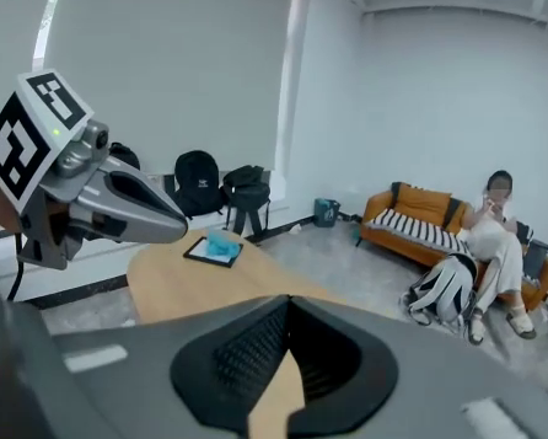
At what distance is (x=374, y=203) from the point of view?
1512 mm

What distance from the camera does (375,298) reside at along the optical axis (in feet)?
3.75

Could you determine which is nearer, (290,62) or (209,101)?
(209,101)

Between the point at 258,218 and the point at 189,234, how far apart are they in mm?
690

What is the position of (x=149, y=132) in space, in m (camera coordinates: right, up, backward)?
(-0.806, 0.535, -0.992)

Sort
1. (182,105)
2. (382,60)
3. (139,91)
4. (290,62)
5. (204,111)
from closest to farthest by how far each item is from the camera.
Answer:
1. (139,91)
2. (182,105)
3. (204,111)
4. (290,62)
5. (382,60)

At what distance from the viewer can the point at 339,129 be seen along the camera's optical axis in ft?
6.14

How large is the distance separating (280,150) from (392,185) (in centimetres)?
134.2

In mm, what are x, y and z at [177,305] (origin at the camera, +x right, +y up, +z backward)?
(-290, -258, -505)

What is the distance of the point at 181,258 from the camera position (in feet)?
2.30

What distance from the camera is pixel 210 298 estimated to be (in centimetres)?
54.9

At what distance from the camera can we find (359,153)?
6.805ft

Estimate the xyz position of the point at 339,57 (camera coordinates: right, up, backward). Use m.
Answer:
(0.662, 1.707, -1.445)

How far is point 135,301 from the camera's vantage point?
1.594ft

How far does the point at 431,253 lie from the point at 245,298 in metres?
1.45

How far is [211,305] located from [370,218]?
1.50m

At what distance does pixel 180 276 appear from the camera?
0.62m

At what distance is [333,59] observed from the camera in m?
1.42

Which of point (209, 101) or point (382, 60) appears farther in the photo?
point (382, 60)

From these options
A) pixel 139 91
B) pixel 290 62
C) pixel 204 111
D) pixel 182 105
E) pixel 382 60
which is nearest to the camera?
pixel 139 91

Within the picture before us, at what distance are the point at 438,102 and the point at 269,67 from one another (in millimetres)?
1709

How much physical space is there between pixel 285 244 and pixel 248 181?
72.3 cm

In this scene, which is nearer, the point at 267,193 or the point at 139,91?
the point at 139,91
